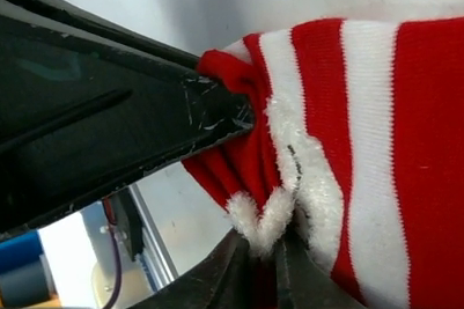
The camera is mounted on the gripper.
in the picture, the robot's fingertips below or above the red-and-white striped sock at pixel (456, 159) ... Below.
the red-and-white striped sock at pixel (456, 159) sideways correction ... 36 millimetres right.
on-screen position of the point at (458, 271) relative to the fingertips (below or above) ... Below.
